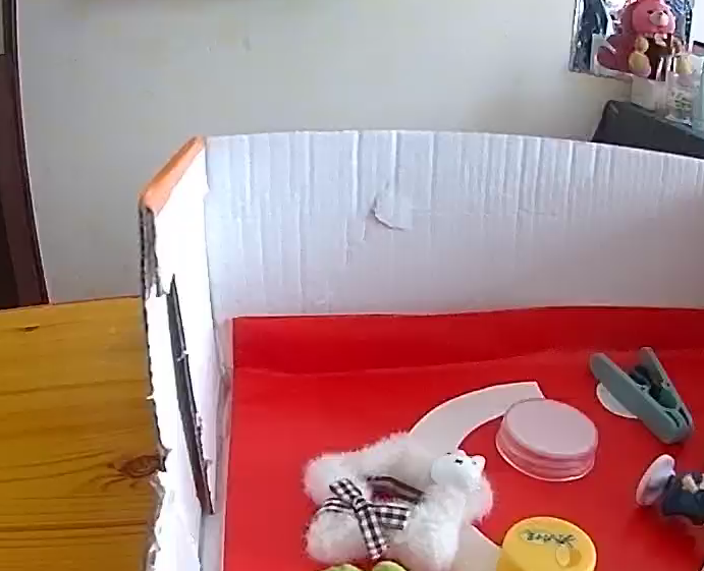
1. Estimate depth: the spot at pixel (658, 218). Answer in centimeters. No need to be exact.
27 centimeters.
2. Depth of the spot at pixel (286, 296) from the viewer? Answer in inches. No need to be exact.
11 inches.
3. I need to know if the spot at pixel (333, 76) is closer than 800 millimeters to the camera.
No.
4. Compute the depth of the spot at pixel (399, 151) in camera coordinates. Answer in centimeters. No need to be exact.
25 centimeters.
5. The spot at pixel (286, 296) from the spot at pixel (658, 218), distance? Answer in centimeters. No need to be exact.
18 centimeters.
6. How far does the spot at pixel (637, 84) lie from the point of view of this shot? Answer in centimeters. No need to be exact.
124 centimeters.
